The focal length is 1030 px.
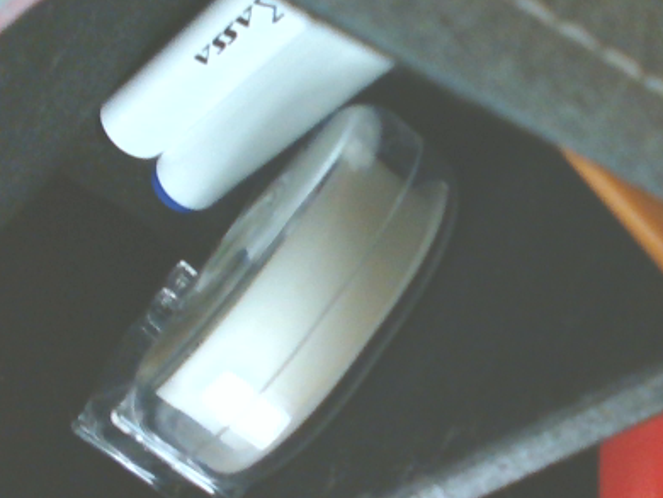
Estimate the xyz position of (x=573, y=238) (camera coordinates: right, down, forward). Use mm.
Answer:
(29, -1, 123)

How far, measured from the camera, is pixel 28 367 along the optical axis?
221 millimetres

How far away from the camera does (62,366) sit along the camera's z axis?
0.225 metres

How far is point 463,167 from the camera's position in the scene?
0.611 ft

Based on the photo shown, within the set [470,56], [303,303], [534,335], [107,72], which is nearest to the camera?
[470,56]

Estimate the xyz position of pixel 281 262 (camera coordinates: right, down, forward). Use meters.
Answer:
(-0.008, 0.002, 0.160)

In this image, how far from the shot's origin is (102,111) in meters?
0.218

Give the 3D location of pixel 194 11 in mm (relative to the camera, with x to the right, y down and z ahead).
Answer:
(-26, -46, 204)

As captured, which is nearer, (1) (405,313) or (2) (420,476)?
(2) (420,476)

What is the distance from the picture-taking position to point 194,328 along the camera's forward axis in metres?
0.166

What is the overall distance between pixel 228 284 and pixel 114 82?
0.213 ft

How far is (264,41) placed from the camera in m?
0.191

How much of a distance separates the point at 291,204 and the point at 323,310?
0.067 ft

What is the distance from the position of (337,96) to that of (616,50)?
130 mm

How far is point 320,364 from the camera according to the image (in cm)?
15.6

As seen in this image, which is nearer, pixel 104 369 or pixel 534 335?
pixel 534 335

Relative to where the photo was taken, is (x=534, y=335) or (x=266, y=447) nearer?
(x=534, y=335)

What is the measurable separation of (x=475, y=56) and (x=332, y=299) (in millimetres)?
100

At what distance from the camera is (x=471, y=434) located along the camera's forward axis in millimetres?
113

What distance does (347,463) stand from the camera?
0.140 meters

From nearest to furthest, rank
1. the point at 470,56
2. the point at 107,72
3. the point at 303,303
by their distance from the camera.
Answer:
the point at 470,56
the point at 303,303
the point at 107,72

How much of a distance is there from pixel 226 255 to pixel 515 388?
0.078 metres

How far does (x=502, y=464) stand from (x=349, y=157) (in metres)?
0.075
